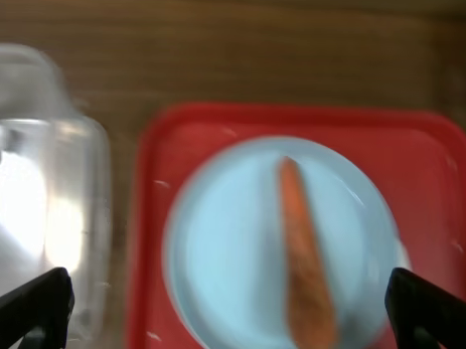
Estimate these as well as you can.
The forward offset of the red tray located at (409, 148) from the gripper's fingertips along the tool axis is 21 centimeters.
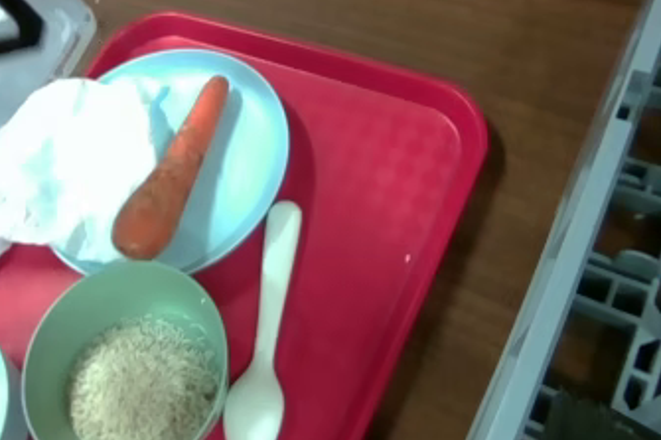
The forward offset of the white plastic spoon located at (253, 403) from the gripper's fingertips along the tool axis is 20 centimeters.
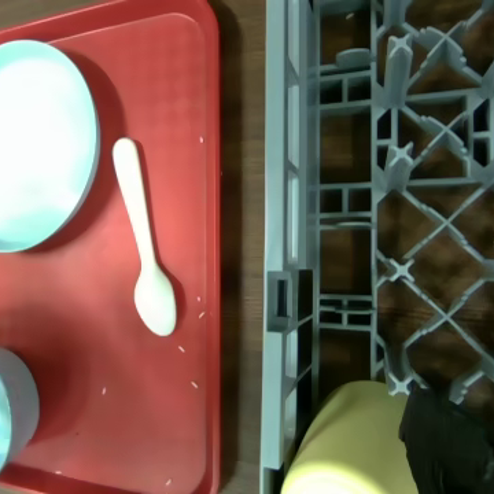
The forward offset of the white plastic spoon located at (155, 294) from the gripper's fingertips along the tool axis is 22 centimeters.
